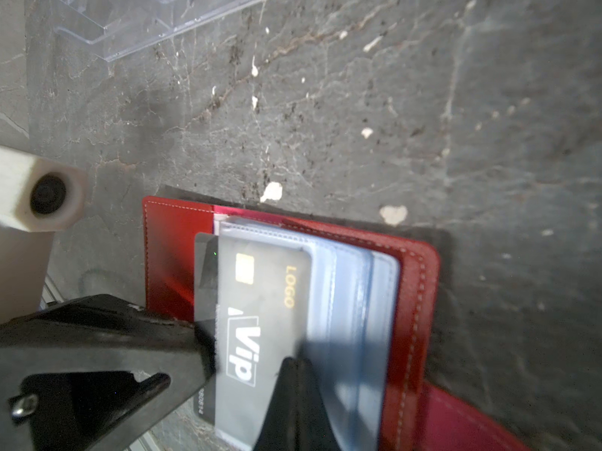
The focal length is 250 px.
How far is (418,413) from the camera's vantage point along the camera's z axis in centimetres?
7.6

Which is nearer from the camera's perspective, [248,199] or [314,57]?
[314,57]

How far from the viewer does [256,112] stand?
11.2 cm

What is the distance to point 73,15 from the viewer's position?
0.229 metres

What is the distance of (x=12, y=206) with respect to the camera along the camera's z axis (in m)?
0.092

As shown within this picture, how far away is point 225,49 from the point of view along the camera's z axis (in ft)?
0.395

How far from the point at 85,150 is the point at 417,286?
0.978ft

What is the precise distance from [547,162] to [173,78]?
6.72 inches

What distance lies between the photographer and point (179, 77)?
14.3cm

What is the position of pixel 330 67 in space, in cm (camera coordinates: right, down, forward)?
(1.1, -5.3, 9.1)

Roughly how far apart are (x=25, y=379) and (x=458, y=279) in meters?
0.152

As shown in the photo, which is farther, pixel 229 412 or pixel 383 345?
pixel 229 412

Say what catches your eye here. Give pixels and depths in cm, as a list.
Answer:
- card holder (416,281): 7.3 cm
- Vip card (260,312): 9.9 cm

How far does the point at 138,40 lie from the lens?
0.165 m

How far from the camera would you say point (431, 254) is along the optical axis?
7.2 cm

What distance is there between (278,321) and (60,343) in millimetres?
83

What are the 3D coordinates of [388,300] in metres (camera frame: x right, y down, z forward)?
(0.025, 0.021, 0.075)
